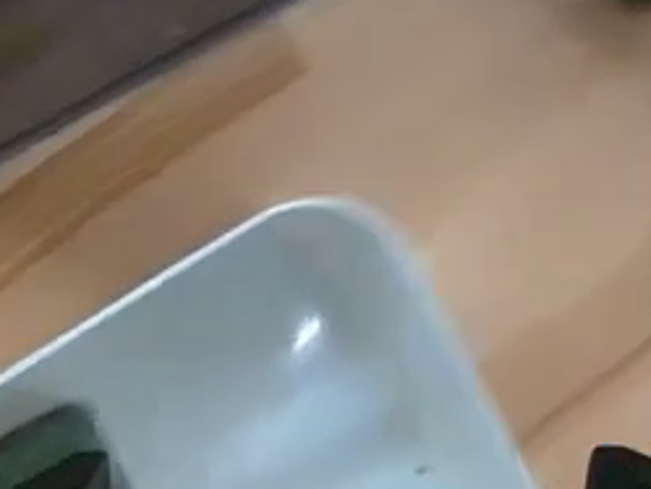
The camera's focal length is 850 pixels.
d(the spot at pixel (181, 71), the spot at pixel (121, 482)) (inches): 5.0
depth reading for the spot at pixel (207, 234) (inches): 10.4
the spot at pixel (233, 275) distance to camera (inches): 10.4
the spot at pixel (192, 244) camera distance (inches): 10.4
